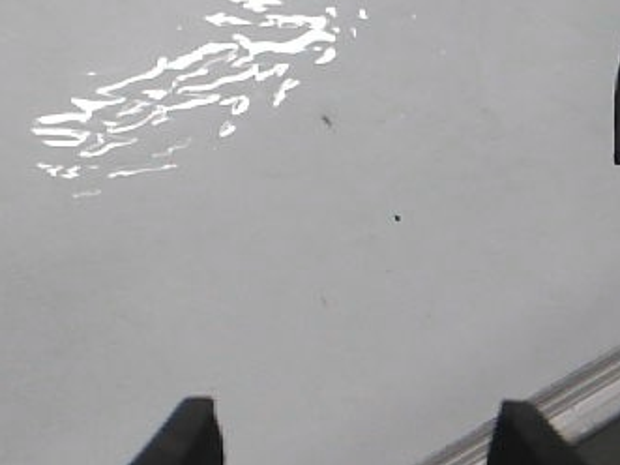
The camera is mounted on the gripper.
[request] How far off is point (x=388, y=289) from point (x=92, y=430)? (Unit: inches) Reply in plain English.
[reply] Best guess: 3.3in.
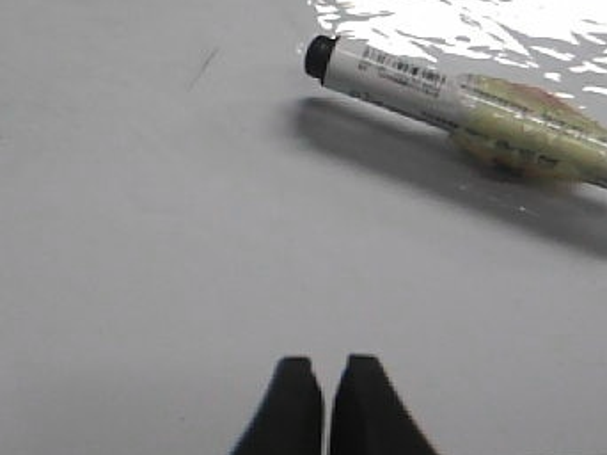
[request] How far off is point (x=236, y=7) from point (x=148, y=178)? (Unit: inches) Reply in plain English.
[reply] Best guess: 2.6in.
